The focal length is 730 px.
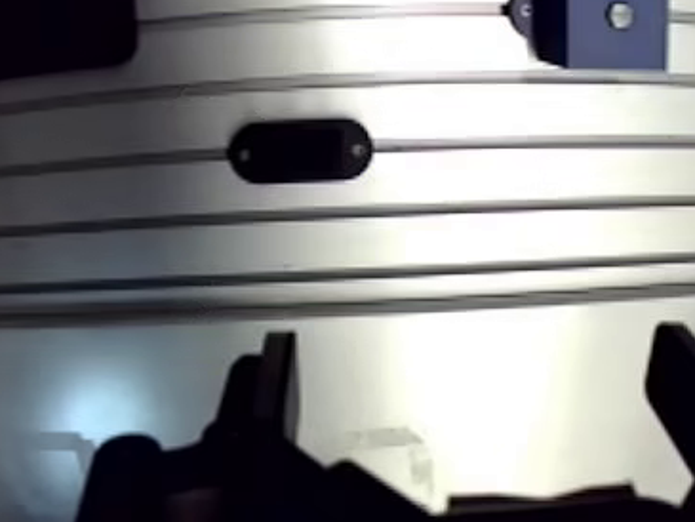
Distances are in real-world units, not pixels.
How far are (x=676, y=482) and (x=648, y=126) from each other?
360 millimetres

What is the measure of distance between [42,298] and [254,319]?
0.590 ft

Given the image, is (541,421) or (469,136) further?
(541,421)

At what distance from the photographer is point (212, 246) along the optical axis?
55.8 centimetres

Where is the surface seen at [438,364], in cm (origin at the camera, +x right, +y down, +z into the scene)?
(7.4, 8.4, 58.4)

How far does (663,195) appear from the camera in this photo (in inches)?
21.81

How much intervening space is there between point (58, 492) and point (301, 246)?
331 mm

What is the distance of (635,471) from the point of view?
635 mm

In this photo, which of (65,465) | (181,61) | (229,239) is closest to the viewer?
(181,61)

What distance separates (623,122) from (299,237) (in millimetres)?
267

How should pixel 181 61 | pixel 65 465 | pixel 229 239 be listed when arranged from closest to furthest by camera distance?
pixel 181 61 < pixel 229 239 < pixel 65 465

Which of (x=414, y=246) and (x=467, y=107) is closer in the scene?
(x=467, y=107)

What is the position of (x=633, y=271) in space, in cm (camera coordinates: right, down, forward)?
(23.8, 0.9, 57.7)

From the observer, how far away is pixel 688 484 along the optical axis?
64.5 centimetres

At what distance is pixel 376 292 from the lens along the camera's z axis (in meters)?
0.577

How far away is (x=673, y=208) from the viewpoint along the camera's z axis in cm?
55.9

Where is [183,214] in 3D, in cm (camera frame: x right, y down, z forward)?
(-12.5, -3.6, 54.8)

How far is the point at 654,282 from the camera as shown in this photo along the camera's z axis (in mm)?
580

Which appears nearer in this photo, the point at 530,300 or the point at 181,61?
the point at 181,61

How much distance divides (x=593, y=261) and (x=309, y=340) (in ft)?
0.782

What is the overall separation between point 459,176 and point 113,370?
31.8 cm

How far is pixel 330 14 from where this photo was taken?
505 mm

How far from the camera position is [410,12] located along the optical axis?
0.506 meters
